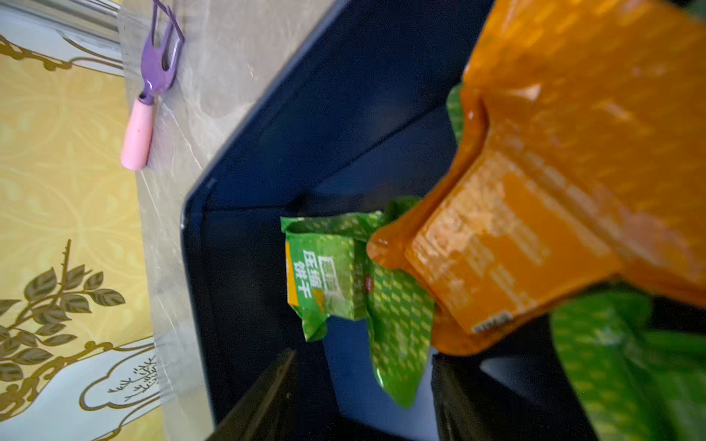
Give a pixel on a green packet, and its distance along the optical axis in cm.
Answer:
(324,279), 10.4 cm

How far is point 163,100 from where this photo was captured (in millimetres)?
275

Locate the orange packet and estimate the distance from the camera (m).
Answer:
[516,248], 0.058 m

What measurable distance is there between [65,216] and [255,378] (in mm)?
500

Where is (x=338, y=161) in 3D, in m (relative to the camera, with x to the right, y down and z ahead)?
(-0.009, -0.025, 0.111)

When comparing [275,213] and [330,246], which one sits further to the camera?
[275,213]

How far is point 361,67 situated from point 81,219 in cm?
56.1

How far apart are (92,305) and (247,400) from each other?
53.4cm

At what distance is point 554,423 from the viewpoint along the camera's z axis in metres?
0.076

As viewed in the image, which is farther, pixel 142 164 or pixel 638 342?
pixel 142 164

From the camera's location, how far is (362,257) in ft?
0.323

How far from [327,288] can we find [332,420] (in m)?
0.078

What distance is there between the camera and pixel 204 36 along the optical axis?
203 millimetres

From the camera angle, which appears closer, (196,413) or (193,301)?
(193,301)

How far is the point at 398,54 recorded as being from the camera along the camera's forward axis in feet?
0.205

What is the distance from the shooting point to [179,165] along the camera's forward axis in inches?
10.19

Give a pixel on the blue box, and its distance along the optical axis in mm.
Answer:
[236,286], 113 mm

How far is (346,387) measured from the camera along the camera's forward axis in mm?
127

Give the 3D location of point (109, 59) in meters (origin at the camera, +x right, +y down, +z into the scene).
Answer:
(-0.430, -0.260, 0.426)

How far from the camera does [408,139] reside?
99mm
